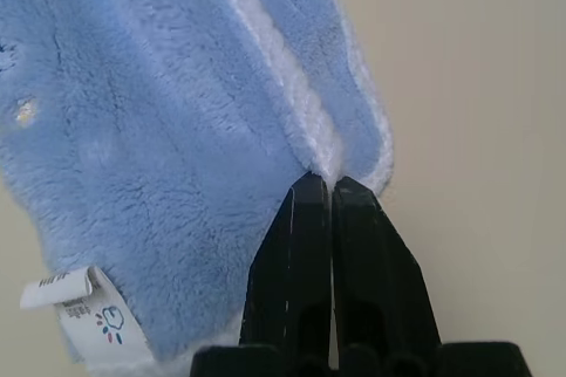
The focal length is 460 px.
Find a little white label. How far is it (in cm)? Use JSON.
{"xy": [100, 326], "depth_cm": 11.8}
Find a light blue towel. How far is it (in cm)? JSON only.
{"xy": [162, 75], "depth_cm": 13.6}
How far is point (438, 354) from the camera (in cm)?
6.6
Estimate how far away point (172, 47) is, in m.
0.139
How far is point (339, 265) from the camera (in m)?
0.091
